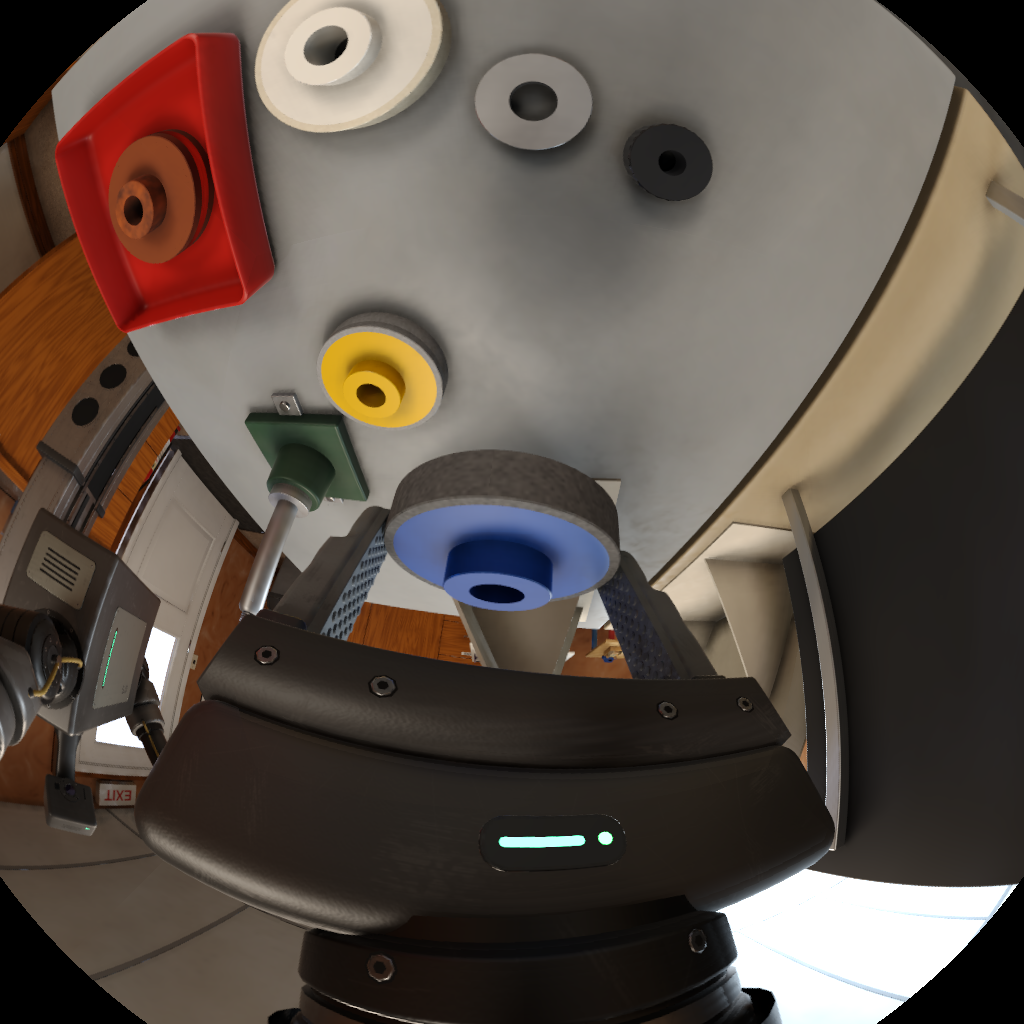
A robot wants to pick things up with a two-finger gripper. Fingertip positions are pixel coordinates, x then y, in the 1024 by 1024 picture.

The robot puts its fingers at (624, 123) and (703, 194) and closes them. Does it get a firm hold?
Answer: Yes

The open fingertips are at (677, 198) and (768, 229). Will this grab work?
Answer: No

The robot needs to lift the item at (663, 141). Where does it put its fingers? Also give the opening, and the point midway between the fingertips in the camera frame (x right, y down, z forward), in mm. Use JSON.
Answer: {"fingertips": [[648, 213], [678, 106]], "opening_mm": 60, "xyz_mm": [69, -160, 109]}

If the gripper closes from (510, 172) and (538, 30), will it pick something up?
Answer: Yes

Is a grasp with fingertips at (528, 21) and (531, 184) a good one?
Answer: Yes

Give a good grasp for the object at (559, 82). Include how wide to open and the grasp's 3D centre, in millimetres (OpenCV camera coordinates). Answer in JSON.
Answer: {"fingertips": [[461, 131], [611, 80]], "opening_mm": 72, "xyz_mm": [10, -178, 94]}

